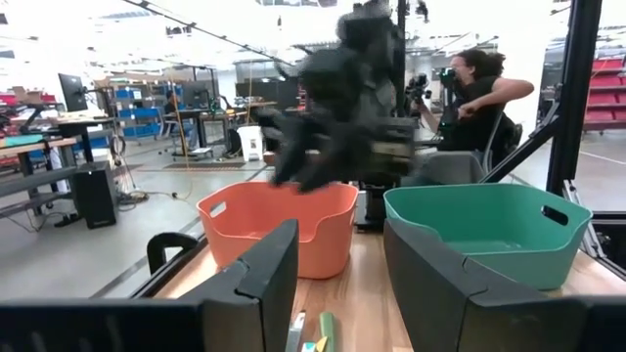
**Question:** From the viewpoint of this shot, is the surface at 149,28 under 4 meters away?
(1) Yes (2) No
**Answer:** 2

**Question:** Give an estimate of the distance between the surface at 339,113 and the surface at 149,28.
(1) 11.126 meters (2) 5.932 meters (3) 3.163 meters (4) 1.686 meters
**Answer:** 2

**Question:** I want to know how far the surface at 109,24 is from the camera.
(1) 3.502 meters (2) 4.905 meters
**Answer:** 2

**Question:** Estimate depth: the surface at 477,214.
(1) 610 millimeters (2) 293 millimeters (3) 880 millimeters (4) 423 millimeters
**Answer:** 1

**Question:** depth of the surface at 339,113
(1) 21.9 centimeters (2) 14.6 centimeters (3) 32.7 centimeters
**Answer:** 3

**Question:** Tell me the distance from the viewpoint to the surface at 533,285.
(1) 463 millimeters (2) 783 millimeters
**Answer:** 1

